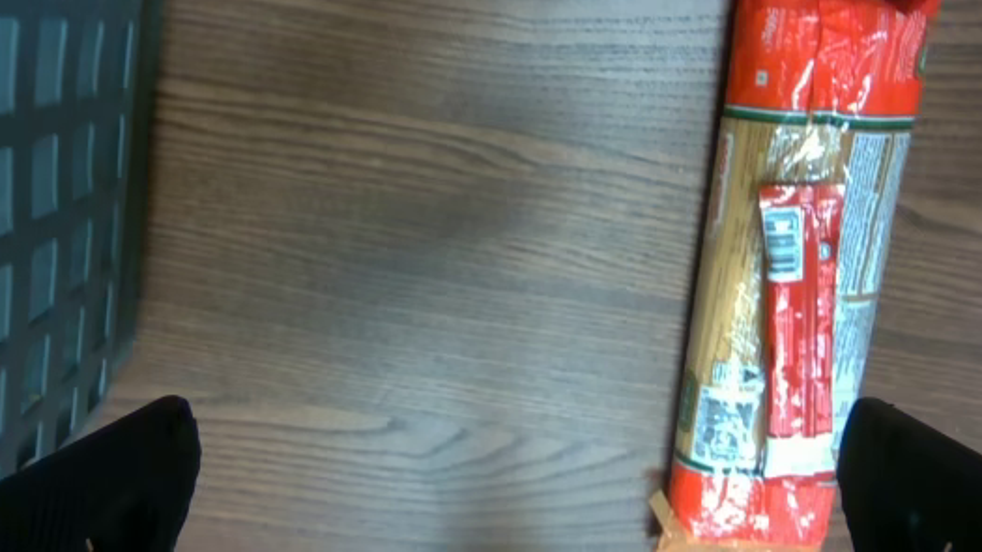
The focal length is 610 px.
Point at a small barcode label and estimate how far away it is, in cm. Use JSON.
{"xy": [782, 217], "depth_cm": 25.7}
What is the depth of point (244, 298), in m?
0.309
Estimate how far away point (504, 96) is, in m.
0.283
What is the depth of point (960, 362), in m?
0.323
